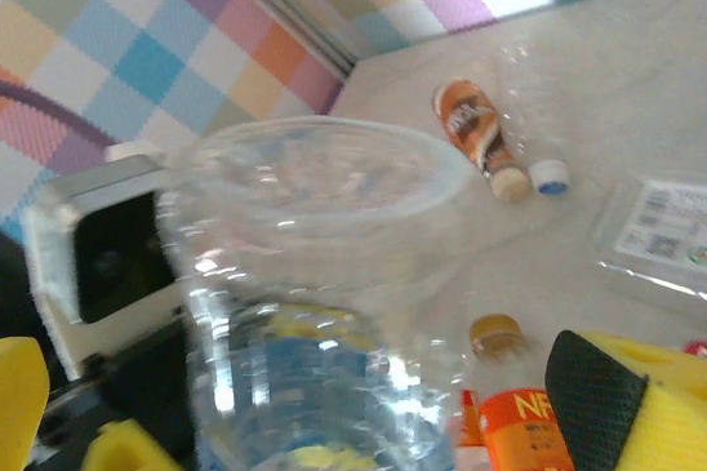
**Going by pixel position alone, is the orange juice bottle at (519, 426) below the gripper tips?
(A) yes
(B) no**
A

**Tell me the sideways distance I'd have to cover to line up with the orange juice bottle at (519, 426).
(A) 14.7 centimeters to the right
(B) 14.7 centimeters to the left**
A

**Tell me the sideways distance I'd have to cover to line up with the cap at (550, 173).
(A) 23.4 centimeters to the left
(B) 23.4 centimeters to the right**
B

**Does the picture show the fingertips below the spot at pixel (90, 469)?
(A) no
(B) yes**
A

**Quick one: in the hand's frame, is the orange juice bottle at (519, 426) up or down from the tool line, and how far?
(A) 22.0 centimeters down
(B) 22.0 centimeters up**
A

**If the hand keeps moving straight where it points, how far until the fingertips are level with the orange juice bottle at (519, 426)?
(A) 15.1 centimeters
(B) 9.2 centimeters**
A

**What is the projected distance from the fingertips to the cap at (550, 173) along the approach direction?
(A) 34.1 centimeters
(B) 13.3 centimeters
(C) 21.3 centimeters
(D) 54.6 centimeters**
A

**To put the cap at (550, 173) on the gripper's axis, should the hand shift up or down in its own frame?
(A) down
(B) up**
A

